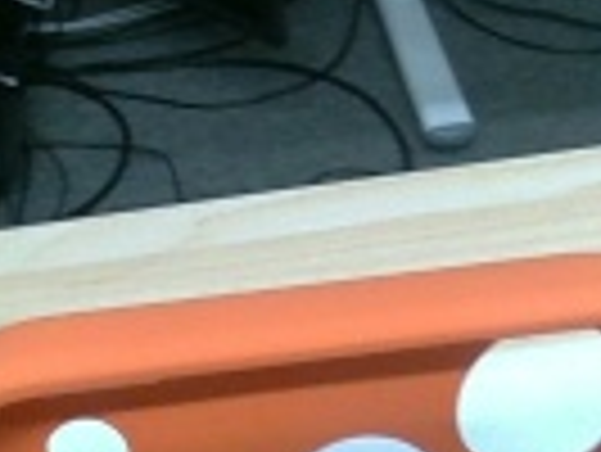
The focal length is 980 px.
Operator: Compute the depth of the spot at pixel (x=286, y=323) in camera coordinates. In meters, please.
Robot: 0.083 meters
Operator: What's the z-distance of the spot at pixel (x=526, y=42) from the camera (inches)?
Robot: 61.1 inches
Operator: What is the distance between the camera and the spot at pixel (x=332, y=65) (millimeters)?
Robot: 1544 millimeters
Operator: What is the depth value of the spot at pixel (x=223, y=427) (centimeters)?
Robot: 9.1 centimeters
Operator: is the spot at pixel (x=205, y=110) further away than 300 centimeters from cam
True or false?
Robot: false
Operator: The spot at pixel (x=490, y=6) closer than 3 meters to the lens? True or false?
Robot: true
